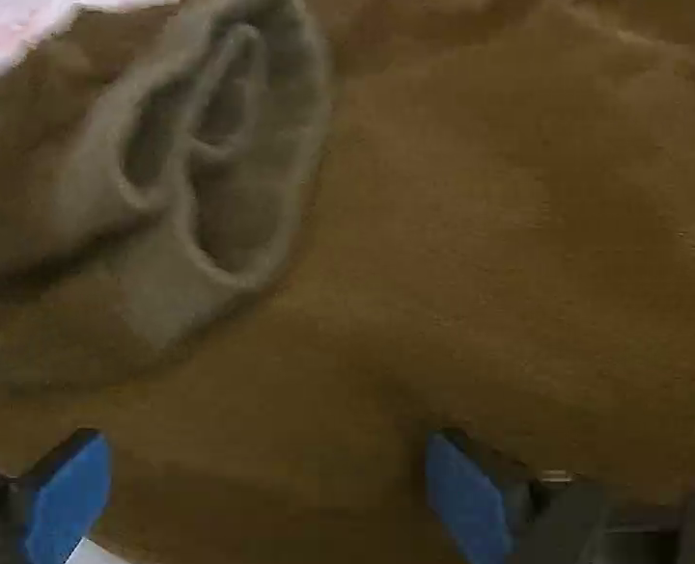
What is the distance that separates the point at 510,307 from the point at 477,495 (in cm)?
7.2

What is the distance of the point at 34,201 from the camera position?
21.5cm

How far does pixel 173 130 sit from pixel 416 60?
0.09m

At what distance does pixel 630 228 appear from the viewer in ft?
0.56

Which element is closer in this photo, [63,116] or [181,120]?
[181,120]

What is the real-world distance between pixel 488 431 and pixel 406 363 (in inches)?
1.11

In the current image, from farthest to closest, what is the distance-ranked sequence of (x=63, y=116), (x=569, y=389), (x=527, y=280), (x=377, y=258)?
(x=63, y=116) > (x=377, y=258) > (x=527, y=280) > (x=569, y=389)

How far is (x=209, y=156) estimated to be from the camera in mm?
213

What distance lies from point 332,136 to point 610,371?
0.12 metres

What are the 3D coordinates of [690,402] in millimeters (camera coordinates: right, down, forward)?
(75, 26, 143)

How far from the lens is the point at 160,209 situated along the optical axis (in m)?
0.20

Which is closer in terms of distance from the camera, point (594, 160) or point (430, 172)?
point (594, 160)

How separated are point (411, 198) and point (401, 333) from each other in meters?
0.04

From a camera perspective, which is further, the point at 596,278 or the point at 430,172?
the point at 430,172

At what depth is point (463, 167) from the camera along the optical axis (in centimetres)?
20.5

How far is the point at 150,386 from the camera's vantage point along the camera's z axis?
0.21 m

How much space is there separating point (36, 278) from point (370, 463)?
125mm

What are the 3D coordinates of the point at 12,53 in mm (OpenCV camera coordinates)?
(-222, -155, 429)

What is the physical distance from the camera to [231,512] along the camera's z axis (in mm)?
177

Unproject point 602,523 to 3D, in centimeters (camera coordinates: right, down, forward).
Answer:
(3.4, 3.1, 8.6)

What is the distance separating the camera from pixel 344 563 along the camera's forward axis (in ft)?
0.53

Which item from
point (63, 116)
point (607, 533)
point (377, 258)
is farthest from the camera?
point (63, 116)

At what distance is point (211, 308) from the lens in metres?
0.20
